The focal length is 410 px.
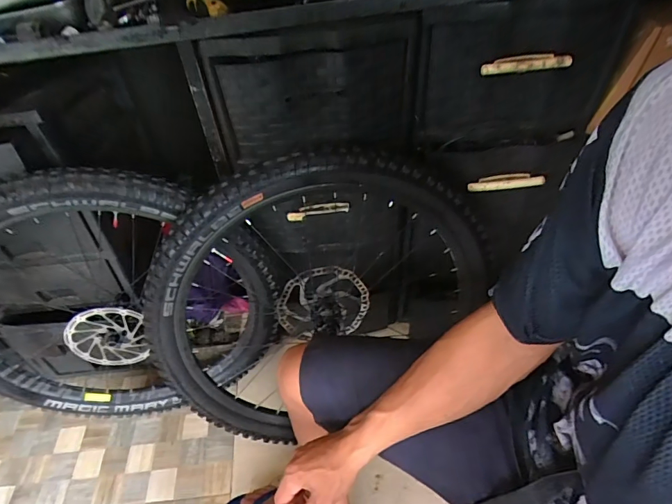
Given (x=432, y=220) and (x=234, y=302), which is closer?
(x=432, y=220)

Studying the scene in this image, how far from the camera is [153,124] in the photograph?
1092 millimetres

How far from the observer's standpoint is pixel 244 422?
2.982 feet

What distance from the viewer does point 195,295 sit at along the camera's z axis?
35.97 inches

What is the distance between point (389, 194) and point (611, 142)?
1.612 feet

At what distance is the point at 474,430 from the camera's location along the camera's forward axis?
0.49 metres

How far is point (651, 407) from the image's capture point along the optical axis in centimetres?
26.6

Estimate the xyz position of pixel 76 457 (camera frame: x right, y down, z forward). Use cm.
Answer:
(-65.5, 51.8, 101.1)

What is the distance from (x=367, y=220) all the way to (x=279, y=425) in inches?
20.19

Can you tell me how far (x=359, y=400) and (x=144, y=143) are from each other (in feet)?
3.12

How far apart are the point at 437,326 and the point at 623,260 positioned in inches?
28.87

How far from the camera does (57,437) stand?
104.7 cm

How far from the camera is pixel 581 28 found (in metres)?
0.66

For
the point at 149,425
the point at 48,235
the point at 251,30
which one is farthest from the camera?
the point at 149,425

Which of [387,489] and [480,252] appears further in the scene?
[387,489]

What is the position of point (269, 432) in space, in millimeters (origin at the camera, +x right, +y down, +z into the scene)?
(-152, 410, 936)

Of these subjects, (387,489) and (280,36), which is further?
(387,489)

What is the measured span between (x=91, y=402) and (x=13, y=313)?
0.922 feet

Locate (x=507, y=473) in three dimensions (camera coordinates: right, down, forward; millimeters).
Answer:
(189, 245, 467)

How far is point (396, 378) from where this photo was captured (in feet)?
1.77

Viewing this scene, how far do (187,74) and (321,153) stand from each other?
25.0 centimetres

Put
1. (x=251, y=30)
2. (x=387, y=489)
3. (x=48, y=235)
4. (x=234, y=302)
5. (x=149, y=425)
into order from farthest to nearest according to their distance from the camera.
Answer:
(x=234, y=302)
(x=149, y=425)
(x=387, y=489)
(x=48, y=235)
(x=251, y=30)

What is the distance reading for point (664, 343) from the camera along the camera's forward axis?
25.2cm
